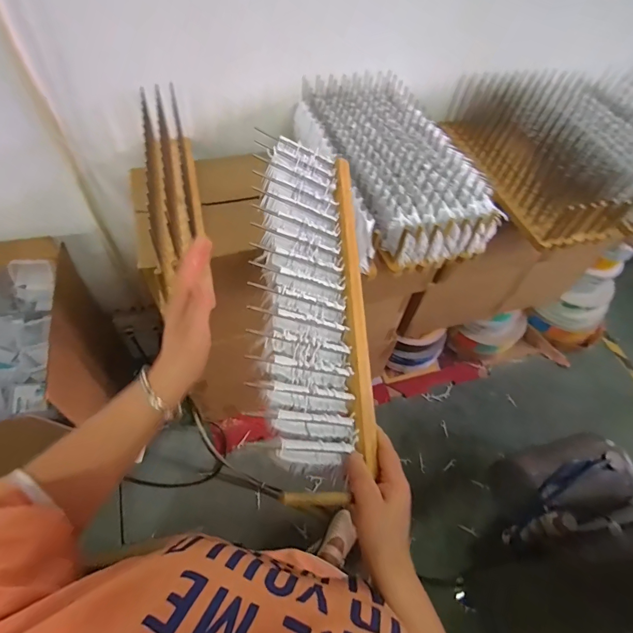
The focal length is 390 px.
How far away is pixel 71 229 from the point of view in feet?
3.373

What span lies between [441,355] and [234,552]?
4.844ft

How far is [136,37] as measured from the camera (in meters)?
0.764

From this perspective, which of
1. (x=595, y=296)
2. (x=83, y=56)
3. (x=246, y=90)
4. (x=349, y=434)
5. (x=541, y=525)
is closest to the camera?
(x=349, y=434)

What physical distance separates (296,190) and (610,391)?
5.716 ft

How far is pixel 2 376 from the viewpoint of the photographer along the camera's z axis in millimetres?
875

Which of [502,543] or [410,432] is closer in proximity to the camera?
[502,543]

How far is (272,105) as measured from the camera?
94.1 cm

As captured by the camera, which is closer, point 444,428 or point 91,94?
point 91,94

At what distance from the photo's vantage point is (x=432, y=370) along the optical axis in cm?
162.5

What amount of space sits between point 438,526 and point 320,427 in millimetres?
1163

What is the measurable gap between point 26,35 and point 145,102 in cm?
20.5

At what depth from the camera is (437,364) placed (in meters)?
1.637

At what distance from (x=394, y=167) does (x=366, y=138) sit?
0.099m

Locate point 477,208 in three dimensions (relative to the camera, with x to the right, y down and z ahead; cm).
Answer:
(29.6, -19.9, 72.5)

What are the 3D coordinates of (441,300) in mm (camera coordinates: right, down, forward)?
(440, -55, 1378)

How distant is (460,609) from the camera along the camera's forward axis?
1.187 meters

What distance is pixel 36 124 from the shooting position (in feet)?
2.779

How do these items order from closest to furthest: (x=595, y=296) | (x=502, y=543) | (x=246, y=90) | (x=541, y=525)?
(x=246, y=90) → (x=541, y=525) → (x=502, y=543) → (x=595, y=296)

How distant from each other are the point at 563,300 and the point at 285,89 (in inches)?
54.70

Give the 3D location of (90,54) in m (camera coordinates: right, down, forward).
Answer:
(-0.432, -0.501, 0.751)

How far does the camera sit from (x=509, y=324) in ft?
5.223
